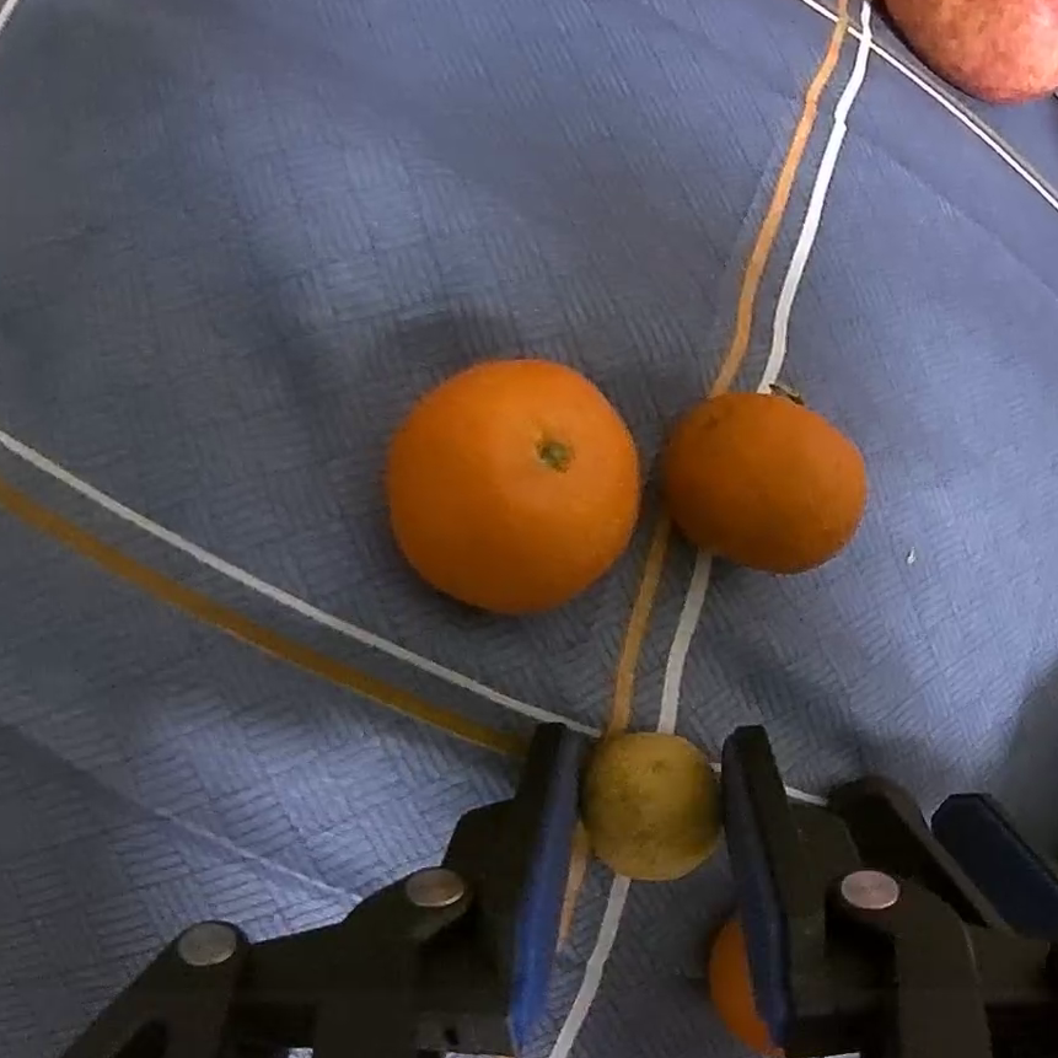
Compared to 70 mm, is the small orange at 515,472 wider?
a: Yes
b: No
b: No
Say how far the small orange at 515,472 is from the small yellow-green fruit at 651,810.
a: 149 mm
b: 92 mm
c: 57 mm
c: 57 mm
